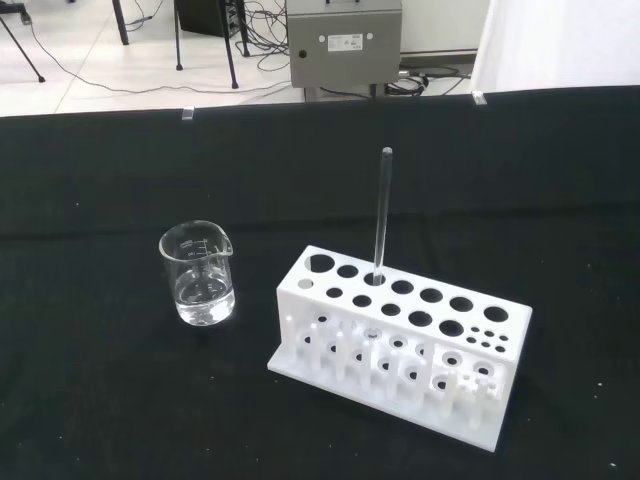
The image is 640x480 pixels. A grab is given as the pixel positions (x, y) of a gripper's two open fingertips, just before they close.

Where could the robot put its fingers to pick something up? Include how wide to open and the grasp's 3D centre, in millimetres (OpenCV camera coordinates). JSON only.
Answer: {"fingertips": [[154, 268], [239, 251]], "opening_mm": 90, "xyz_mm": [-133, 20, 648]}

